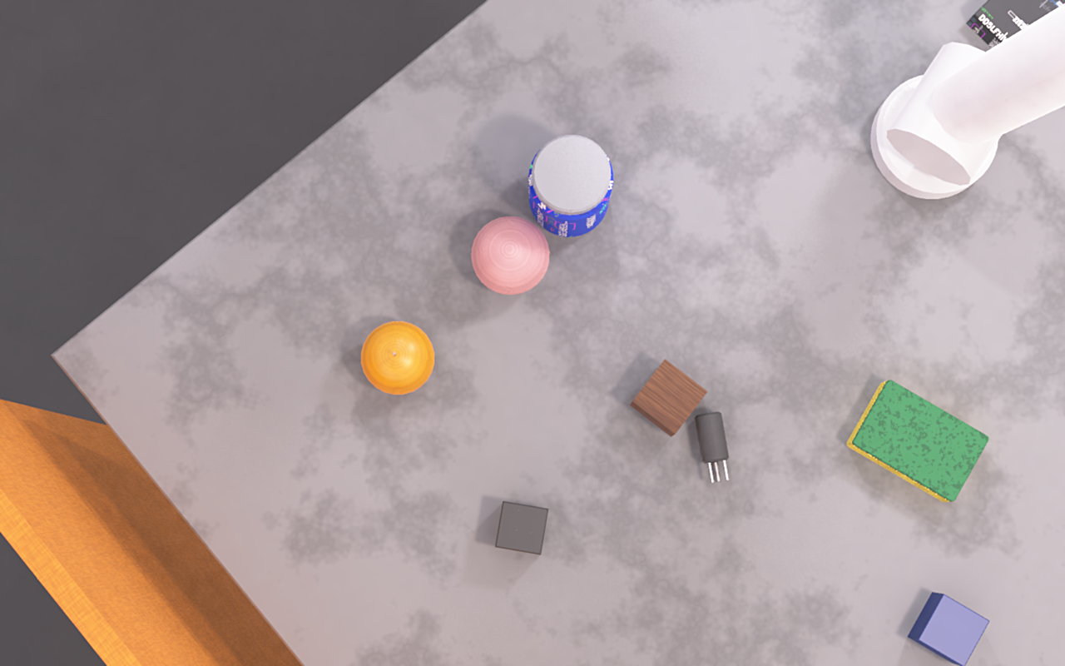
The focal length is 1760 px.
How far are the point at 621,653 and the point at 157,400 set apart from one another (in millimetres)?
454

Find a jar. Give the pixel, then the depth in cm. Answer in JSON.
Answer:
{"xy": [570, 186], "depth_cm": 142.7}

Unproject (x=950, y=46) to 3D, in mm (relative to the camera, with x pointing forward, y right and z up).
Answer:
(1432, 340, 233)

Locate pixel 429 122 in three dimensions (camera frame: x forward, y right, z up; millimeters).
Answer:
(1546, -90, 185)

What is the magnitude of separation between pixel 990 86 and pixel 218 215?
3.921ft

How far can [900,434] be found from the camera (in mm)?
1481

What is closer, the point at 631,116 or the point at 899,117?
the point at 899,117

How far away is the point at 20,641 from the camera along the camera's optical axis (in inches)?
85.26

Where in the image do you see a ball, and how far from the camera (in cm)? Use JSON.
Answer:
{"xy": [510, 255], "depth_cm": 146.6}

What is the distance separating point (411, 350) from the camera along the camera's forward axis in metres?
1.469

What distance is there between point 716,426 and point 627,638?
19.6cm

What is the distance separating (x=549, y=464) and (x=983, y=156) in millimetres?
442

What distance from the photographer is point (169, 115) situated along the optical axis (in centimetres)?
223.9

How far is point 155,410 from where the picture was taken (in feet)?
4.983

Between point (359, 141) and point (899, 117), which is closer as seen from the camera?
point (899, 117)

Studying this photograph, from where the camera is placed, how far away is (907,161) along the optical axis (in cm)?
150.6

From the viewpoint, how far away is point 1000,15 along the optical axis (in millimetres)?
1525

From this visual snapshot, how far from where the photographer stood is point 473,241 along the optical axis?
5.034ft

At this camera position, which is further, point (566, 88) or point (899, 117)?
point (566, 88)
